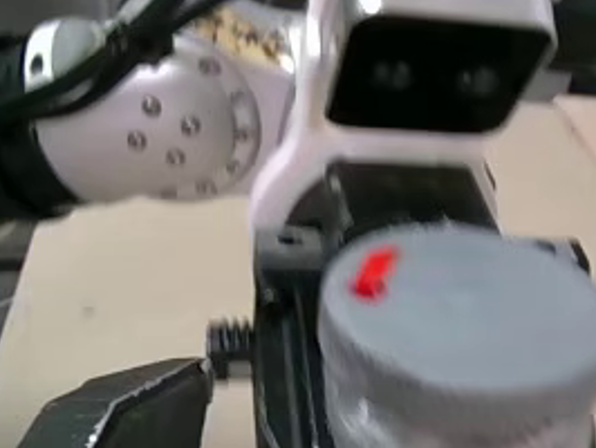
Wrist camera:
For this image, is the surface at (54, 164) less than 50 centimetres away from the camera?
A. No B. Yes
B. Yes
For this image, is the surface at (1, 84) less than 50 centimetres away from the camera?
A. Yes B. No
A. Yes
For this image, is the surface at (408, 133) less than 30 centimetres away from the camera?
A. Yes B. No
A. Yes
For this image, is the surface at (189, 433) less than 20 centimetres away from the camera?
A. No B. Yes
B. Yes
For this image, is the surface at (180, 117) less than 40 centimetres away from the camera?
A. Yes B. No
A. Yes
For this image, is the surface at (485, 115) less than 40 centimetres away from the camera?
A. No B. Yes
B. Yes
